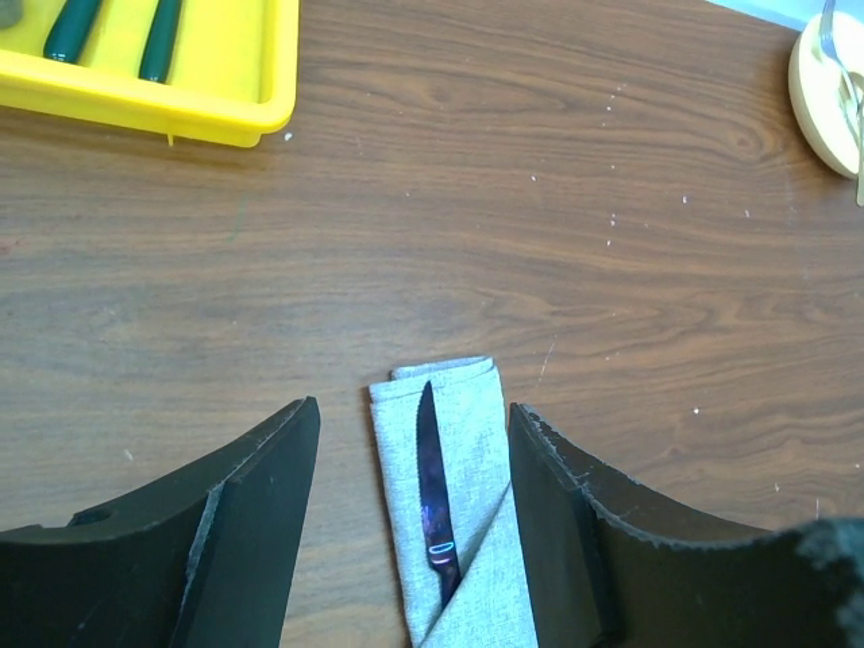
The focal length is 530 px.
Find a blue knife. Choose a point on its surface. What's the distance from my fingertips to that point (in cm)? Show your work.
Where the fingertips would meet: at (411, 415), depth: about 14.8 cm
Blue knife: at (442, 556), depth: about 32.7 cm
Ahead = object depth - fingertip depth = 32.7 - 14.8 = 17.9 cm
Right of the fingertips: about 0.9 cm
Down from the fingertips: about 11.8 cm
Distance = sqrt(ahead^2 + right^2 + down^2) = sqrt(17.9^2 + 0.9^2 + 11.8^2) = 21.5 cm
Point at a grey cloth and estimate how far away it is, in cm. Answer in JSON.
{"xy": [488, 613], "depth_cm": 32.7}
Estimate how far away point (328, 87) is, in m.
0.36
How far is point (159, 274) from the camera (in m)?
0.30
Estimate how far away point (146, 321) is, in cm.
29.7
